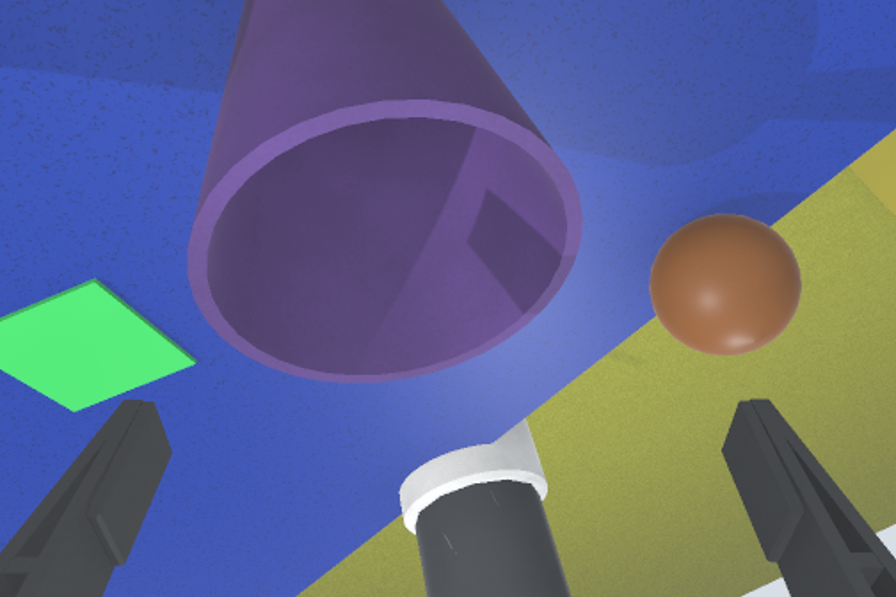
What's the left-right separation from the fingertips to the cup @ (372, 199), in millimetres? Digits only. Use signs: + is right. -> -20
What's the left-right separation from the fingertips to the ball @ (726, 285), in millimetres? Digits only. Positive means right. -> 99
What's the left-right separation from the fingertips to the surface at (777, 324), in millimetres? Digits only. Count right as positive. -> 121
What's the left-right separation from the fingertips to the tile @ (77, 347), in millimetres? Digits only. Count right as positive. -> -141
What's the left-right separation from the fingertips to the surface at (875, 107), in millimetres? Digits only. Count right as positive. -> 161
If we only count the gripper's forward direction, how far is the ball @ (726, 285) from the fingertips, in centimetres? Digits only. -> 12.7
